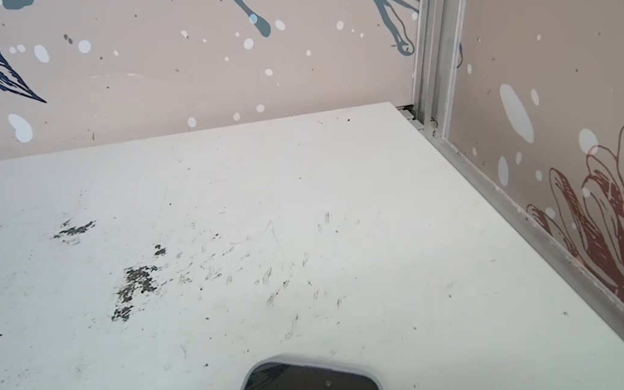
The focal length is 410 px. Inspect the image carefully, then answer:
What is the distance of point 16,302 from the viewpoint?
28.9 centimetres

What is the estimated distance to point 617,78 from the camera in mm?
267

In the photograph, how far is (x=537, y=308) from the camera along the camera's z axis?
249 mm

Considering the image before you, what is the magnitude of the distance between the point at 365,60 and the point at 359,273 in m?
0.296

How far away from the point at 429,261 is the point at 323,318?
0.089 meters

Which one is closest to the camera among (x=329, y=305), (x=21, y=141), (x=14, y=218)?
(x=329, y=305)

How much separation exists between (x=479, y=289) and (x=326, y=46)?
32.1 centimetres

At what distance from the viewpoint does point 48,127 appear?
1.497ft

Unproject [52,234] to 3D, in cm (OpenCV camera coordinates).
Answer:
(-20.2, 2.9, 34.2)

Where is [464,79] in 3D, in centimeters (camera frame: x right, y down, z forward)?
(17.9, -12.6, 46.5)

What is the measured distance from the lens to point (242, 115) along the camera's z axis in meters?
0.499

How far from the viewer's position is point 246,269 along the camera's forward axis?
296mm

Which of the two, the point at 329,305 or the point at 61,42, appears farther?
the point at 61,42

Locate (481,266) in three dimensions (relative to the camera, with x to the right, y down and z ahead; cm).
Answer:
(12.3, 4.8, 28.2)

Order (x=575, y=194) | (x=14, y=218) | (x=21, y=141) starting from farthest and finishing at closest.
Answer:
(x=21, y=141)
(x=14, y=218)
(x=575, y=194)

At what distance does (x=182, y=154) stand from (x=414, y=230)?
250mm

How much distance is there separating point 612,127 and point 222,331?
0.991 feet

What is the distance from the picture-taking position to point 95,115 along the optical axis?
1.515 feet

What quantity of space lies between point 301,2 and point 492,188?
0.924ft

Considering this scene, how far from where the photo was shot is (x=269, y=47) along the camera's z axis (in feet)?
1.534

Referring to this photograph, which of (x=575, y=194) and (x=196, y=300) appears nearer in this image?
(x=196, y=300)

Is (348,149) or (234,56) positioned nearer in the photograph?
(348,149)

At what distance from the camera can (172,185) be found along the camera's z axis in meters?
0.390
